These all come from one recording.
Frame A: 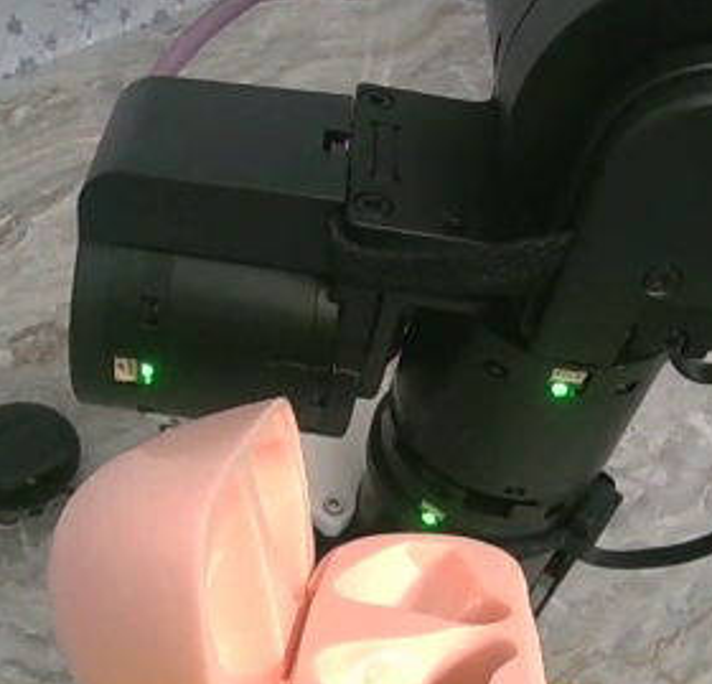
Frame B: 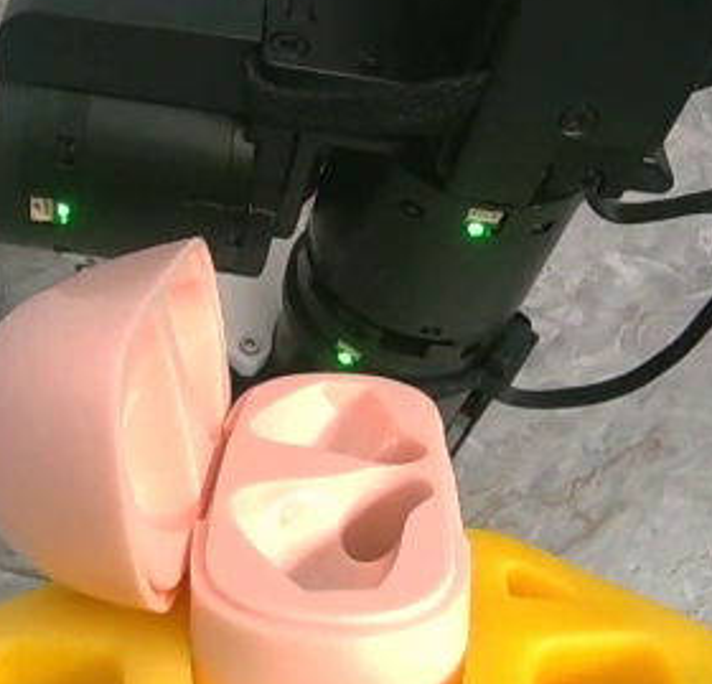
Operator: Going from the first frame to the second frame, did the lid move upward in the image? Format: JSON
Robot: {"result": "yes"}
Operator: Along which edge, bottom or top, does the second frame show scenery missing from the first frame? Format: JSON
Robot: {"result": "bottom"}
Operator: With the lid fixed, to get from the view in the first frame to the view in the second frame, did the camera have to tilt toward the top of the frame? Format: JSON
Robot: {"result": "no"}
